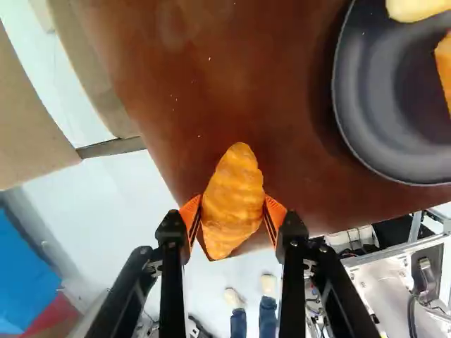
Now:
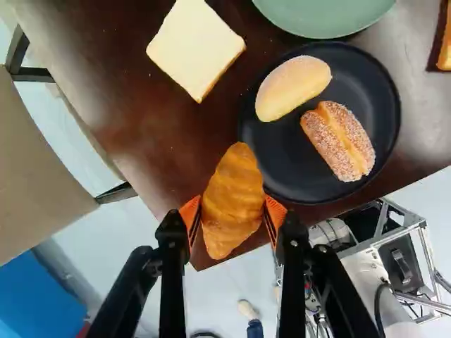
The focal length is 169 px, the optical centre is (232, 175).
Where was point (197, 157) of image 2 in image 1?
[251, 81]
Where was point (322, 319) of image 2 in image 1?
[319, 320]
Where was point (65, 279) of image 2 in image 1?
[40, 246]
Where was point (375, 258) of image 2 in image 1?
[406, 265]
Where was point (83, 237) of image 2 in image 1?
[63, 202]
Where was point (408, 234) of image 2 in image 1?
[442, 244]
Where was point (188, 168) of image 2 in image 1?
[231, 99]
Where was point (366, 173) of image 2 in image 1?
out of view
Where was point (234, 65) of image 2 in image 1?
out of view
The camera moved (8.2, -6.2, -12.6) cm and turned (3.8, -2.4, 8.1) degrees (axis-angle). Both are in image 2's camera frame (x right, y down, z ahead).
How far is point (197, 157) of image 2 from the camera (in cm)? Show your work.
Match in image 1: (251, 81)
Lens distortion: small
Corrected for the turn = (251, 81) rotated by (-3.8, 2.4, -8.1) degrees = (245, 93)
Disparity in y = 93 - 157 = -64 px
Pixels from centre = 93 - 175 = -82 px
Depth = (focal length * move down - pixels from centre * move ahead) / disparity = (169 * (-6.2) - (-82) * (-12.6)) / (-64) = (-1047.8 - 1033.2) / (-64) = -2081 / (-64) = 32.5 cm
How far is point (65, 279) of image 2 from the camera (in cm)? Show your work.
Match in image 1: (40, 246)
Lens distortion: too large to triangulate
Depth by eye ≈ 156.6 cm
